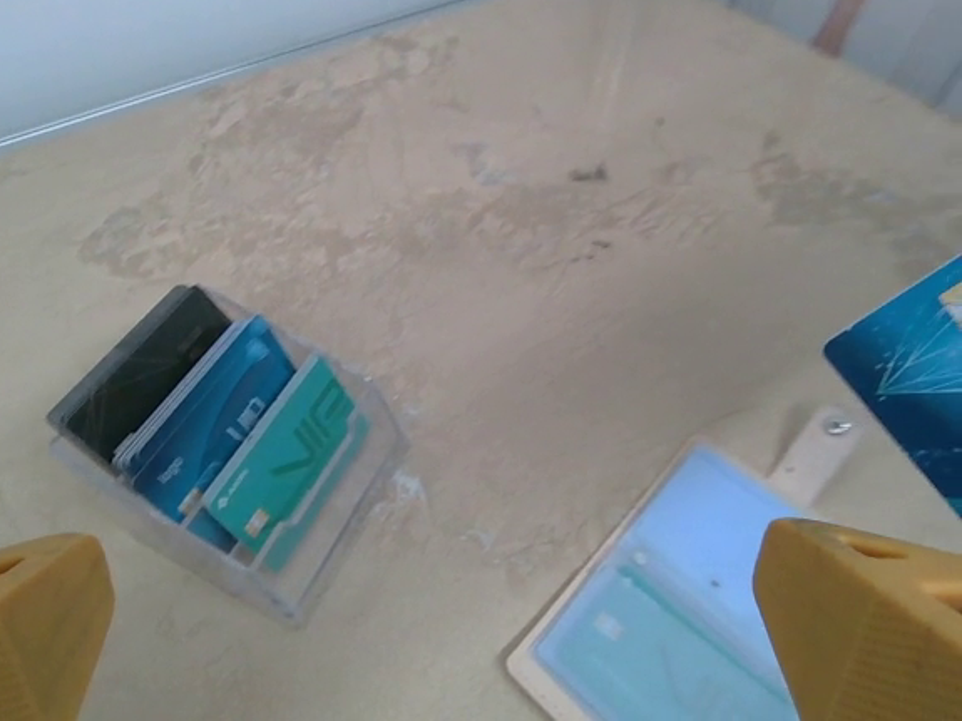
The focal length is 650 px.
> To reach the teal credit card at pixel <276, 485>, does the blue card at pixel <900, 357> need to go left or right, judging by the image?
Left
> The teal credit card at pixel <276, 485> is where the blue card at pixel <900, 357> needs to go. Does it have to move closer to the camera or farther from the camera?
Farther
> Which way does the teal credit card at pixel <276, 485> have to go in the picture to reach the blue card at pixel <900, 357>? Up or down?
Up
